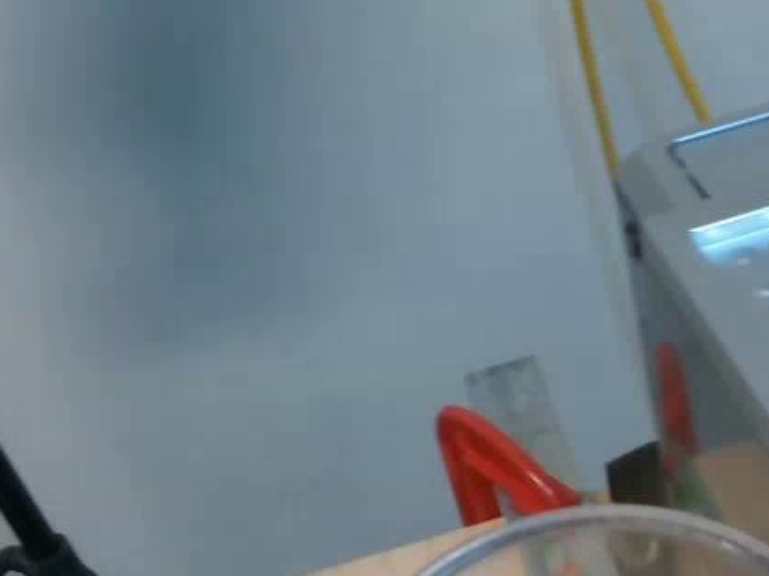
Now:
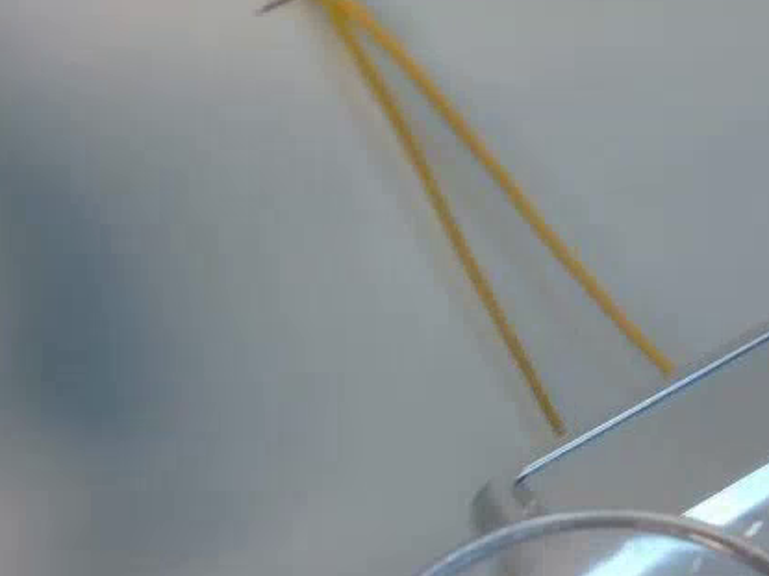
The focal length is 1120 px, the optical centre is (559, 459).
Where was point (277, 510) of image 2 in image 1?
[339, 295]
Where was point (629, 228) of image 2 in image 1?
[750, 86]
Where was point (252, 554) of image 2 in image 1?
[306, 334]
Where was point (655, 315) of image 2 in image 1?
hidden
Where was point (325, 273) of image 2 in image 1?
[440, 58]
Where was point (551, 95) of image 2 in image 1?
out of view
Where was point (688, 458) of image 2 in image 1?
out of view
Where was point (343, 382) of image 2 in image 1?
[432, 178]
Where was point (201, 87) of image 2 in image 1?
out of view
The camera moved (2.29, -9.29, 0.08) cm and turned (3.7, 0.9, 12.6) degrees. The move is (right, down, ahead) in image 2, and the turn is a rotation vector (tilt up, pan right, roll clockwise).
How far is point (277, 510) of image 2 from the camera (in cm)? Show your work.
In image 1: (339, 295)
Lens distortion: small
With the camera's turn undone = (339, 295) rotated by (-3.7, -0.9, -12.6) degrees = (300, 421)
Parallax in y = 421 − 510 = -89 px
Pixels from centre = 421 − 459 = -38 px
Depth = (focal length × move down − pixels from centre × move ahead) ÷ parallax = (1120 × (-9.29) − (-38) × 0.08) ÷ (-89) = (-10404.8 − (-3.04)) ÷ (-89) = -10401.76 ÷ (-89) = 116.9 cm
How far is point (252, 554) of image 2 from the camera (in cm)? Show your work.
In image 1: (306, 334)
Lens distortion: small
With the camera's turn undone = (306, 334) rotated by (-3.7, -0.9, -12.6) degrees = (275, 466)
Parallax in y = 466 − 554 = -88 px
Pixels from centre = 466 − 459 = 7 px
Depth = (focal length × move down − pixels from centre × move ahead) ÷ parallax = (1120 × (-9.29) − 7 × 0.08) ÷ (-88) = (-10404.8 − 0.56) ÷ (-88) = -10405.36 ÷ (-88) = 118.2 cm
